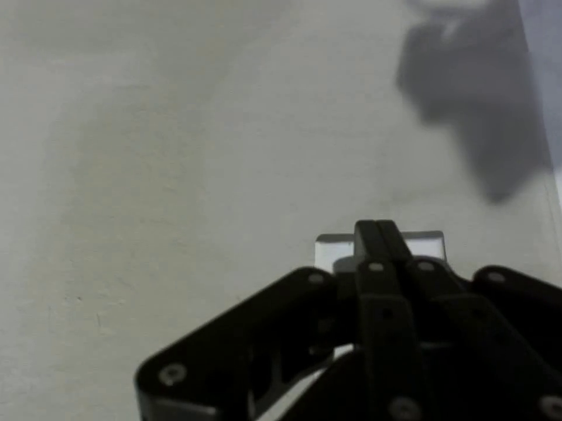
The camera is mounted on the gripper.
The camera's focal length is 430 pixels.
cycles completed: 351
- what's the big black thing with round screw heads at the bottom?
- It's the gripper, with its fingers close together.
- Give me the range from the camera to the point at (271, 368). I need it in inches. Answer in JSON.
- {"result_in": 4.2}
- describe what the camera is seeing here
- A black gripper is in front of a plain, light grey surface, partly covering a whitish rectangular item, with a shadow at the upper right.
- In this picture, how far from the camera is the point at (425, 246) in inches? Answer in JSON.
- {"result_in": 10.6}
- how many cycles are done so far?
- 351 cycles
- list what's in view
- A black gripper, a pale rectangular object partly behind it, a light grey surface and a dark shadow.
